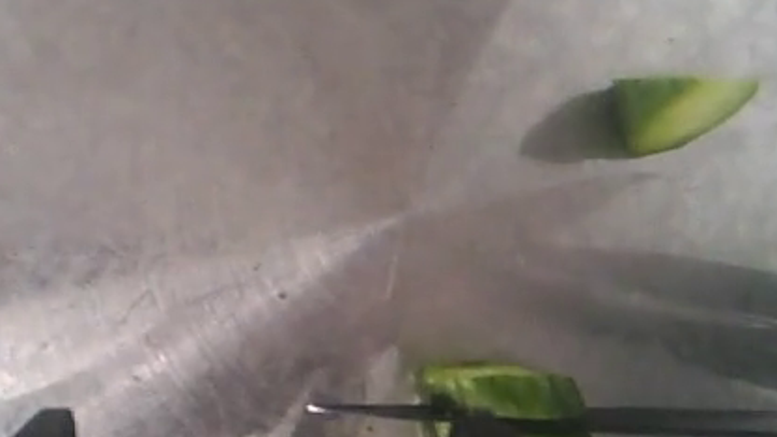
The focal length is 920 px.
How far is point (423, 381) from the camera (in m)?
0.163
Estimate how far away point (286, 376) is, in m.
0.162
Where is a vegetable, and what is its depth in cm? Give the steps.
Position in the image: (665, 112)
Endpoints: (684, 77), (688, 142)
Span in the image = √((688 - 684)² + (142 - 77)²) = 65 px
Physical span ≈ 1.2 cm
Depth = focal length × physical span / span in the image = 920 × 1.2 / 65 = 17.0 cm
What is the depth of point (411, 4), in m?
0.171
